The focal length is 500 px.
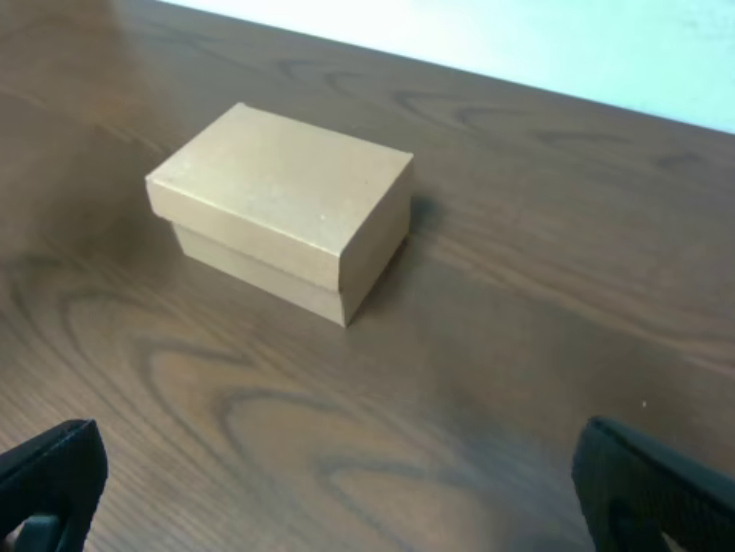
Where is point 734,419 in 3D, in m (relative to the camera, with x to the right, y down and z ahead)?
(0.275, 0.108, 0.389)

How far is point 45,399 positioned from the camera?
40.1 cm

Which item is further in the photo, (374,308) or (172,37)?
(172,37)

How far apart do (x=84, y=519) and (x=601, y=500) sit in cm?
9.3

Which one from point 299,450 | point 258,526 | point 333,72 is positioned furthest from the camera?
point 333,72

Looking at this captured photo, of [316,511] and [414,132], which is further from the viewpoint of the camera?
[414,132]

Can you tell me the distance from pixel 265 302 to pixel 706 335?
38.3 centimetres

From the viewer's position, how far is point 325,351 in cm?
42.9

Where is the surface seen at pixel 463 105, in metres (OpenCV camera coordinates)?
(0.125, -0.225, 0.662)

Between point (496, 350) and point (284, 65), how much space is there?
54.7 centimetres

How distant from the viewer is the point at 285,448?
0.38 m

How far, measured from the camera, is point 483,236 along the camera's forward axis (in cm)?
51.1

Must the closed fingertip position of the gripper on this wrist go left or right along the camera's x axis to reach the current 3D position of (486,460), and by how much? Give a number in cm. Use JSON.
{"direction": "right", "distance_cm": 9.3}

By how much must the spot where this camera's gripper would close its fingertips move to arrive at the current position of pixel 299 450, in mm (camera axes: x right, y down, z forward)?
(-46, 98, 280)

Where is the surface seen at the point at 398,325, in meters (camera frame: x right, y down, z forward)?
(0.027, 0.044, 0.444)

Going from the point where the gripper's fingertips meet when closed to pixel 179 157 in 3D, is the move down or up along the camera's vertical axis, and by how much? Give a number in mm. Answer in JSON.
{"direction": "up", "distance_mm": 142}

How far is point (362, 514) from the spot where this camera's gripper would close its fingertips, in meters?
0.28

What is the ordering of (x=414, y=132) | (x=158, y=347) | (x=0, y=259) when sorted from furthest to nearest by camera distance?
(x=414, y=132)
(x=0, y=259)
(x=158, y=347)

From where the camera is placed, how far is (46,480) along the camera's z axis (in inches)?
2.97

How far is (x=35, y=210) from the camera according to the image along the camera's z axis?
54.8 centimetres

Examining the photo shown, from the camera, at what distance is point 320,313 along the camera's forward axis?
443mm

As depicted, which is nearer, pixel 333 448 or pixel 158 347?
pixel 333 448

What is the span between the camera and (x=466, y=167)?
580 mm

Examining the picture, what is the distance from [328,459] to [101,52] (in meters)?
0.77

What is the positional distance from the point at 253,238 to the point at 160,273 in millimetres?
146

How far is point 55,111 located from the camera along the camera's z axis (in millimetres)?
681

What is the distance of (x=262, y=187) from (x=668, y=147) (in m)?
0.48
